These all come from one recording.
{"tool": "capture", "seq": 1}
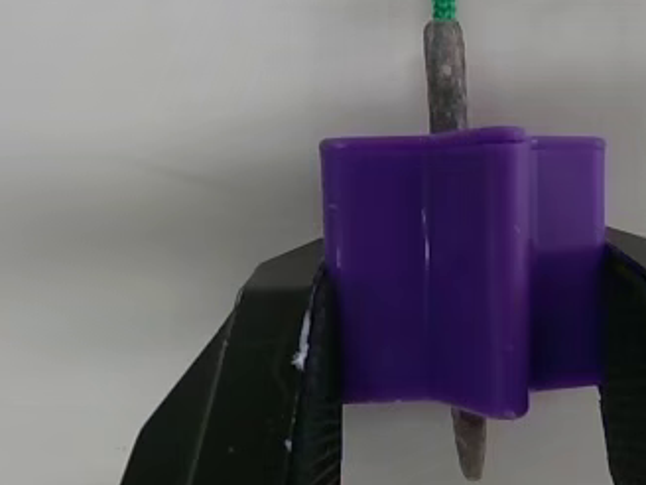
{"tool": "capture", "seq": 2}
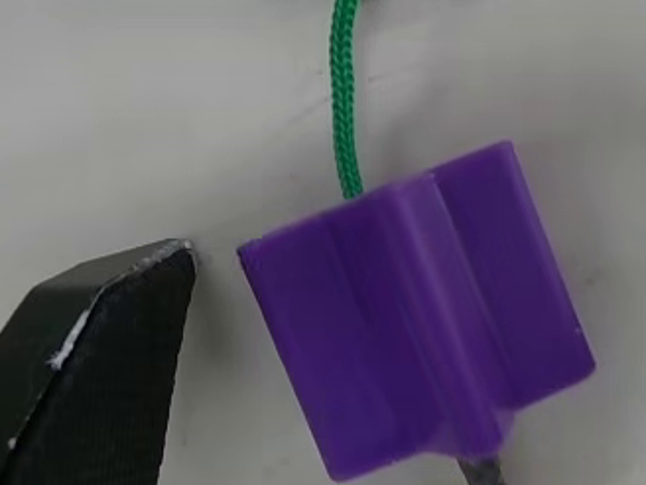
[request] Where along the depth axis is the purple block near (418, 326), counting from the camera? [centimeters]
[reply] 8.2 centimeters
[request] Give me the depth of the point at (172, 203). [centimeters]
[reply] 10.5 centimeters
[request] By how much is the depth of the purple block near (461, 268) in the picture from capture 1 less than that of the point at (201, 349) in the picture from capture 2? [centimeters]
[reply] 2.5 centimeters
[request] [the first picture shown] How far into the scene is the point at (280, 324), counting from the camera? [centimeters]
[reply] 7.5 centimeters
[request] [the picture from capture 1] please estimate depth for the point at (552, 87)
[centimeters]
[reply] 10.2 centimeters
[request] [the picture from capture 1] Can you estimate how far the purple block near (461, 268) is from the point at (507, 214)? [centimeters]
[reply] 0.8 centimeters
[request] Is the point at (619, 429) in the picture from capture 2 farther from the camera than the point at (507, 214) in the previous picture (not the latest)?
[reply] yes
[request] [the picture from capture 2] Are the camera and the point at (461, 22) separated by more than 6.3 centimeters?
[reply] yes
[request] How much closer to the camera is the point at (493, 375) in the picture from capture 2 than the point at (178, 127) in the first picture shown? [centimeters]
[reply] 2.0 centimeters
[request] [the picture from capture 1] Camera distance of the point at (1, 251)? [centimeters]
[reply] 10.6 centimeters
